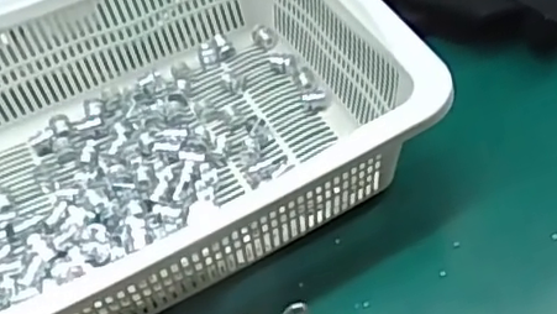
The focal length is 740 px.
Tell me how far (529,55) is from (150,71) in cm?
27.4

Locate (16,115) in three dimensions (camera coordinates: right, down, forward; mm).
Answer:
(-178, -28, 538)

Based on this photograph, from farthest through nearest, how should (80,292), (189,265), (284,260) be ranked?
(284,260) → (189,265) → (80,292)

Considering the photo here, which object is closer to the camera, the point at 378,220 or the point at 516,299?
the point at 516,299

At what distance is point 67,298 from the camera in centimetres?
33.9

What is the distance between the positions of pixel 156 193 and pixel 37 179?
0.274 feet

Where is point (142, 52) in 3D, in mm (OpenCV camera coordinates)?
(-97, -76, 555)

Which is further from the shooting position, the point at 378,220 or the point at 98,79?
the point at 98,79

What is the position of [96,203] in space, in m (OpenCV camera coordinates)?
(-0.109, 0.028, 0.470)

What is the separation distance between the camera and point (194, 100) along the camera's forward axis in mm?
528

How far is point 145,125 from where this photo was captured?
1.699 ft

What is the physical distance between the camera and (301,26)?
52.9 centimetres

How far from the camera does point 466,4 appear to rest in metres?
0.514

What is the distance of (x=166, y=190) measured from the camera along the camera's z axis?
472mm

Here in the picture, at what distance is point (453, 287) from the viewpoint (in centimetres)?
41.2

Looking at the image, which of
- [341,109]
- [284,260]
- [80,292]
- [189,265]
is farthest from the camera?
[341,109]

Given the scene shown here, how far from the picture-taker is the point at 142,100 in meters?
0.535

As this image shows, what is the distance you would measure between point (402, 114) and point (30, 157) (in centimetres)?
26.4

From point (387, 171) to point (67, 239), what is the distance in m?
0.189

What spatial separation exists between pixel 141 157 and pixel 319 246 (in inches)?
5.36

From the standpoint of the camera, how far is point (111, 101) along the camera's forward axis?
21.14 inches

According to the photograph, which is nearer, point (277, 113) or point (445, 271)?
point (445, 271)

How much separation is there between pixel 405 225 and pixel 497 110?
0.114 m
